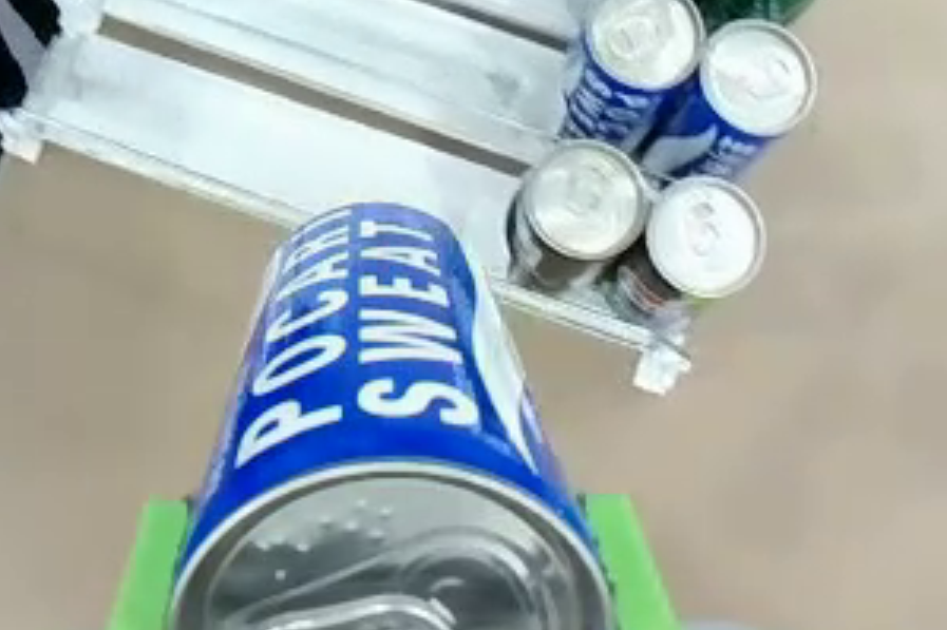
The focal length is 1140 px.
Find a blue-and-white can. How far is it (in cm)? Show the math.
Pixel: (638, 45)
Edges: (577, 40), (676, 90)
Span in pixels = sqrt((676 - 577)^2 + (90 - 40)^2) = 111 px
Real span: about 4.7 cm
Depth = focal length * real span / span in pixels = 1140 * 4.7 / 111 = 48.3 cm
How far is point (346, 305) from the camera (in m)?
0.157
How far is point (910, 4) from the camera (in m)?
0.631
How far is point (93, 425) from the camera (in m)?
0.576
